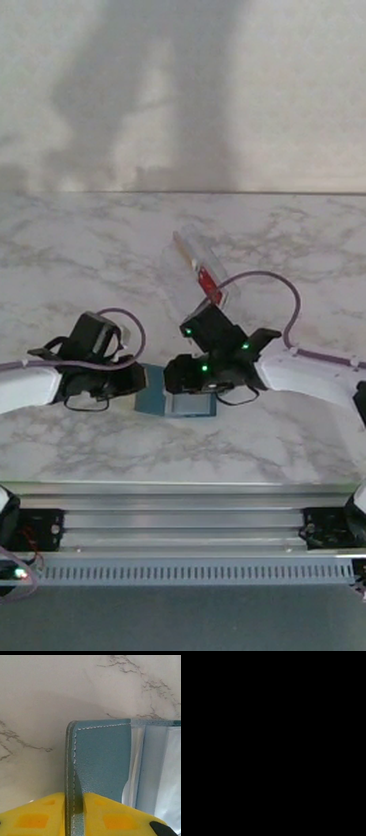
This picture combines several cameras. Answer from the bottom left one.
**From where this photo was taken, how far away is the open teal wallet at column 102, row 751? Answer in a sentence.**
In this image, the depth of the open teal wallet at column 102, row 751 is roughly 4.2 inches.

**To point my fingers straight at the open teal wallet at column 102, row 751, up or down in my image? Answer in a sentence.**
Aiming the end effector at the open teal wallet at column 102, row 751 requires, in the camera image, a move up.

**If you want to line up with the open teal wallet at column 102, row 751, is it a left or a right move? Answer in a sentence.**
With respect to the fingers, the open teal wallet at column 102, row 751 is located on the right.

